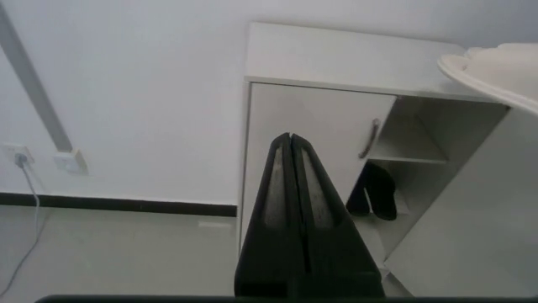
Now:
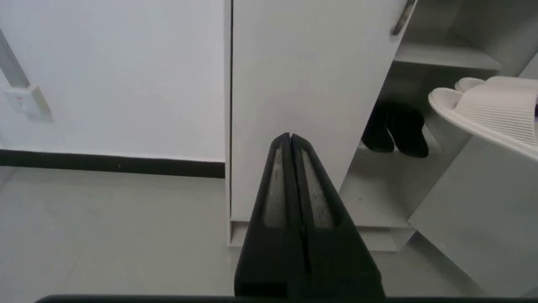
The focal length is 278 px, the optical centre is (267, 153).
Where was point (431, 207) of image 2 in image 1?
[400, 255]
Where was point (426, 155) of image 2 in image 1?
[395, 218]
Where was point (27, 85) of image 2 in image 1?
[70, 150]
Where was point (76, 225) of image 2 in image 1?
[109, 261]
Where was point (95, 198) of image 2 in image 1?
[123, 236]
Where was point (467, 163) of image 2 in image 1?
[425, 229]
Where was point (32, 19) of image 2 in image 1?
[81, 106]
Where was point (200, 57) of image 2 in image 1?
[215, 132]
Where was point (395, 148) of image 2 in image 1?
[370, 210]
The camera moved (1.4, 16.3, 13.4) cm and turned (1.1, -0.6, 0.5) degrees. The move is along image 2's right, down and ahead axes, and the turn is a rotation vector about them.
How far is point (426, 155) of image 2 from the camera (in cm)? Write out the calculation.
Match in image 1: (395, 218)
Lens distortion: small
With the camera's turn undone = (395, 218) rotated by (-1.1, 0.6, -0.5) degrees = (400, 223)
Disparity in y = 223 − 155 = 68 px
Pixels from centre = 223 − 153 = 70 px
Depth = (focal length × move down − pixels from centre × move ahead) ÷ disparity = (278 × 16.3 − 70 × 13.4) ÷ 68 = (4531.4 − 938) ÷ 68 = 3593.4 ÷ 68 = 52.8 cm
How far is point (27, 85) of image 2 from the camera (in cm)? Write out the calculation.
Match in image 1: (70, 150)
Lens distortion: small
With the camera's turn undone = (70, 150) rotated by (-1.1, 0.6, -0.5) degrees = (74, 157)
Disparity in y = 157 − 85 = 72 px
Pixels from centre = 157 − 153 = 4 px
Depth = (focal length × move down − pixels from centre × move ahead) ÷ disparity = (278 × 16.3 − 4 × 13.4) ÷ 72 = (4531.4 − 53.6) ÷ 72 = 4477.8 ÷ 72 = 62.2 cm
